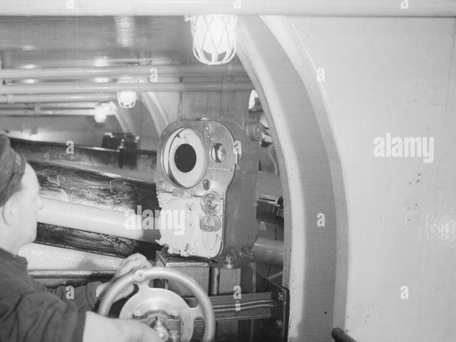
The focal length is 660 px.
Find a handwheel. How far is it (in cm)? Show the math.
Position in the image: (162, 305)
Edge pixels: (110, 285), (213, 324)
Apparent size = sqrt((213 - 110)^2 + (324 - 285)^2) = 110 px
True size: about 32.6 cm
Depth = focal length * true size / apparent size = 660 * 32.6 / 110 = 195.6 cm
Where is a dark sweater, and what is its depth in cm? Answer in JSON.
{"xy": [1, 306], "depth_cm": 172.2}
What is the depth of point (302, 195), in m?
2.265
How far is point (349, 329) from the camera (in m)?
1.932
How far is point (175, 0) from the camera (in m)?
1.709
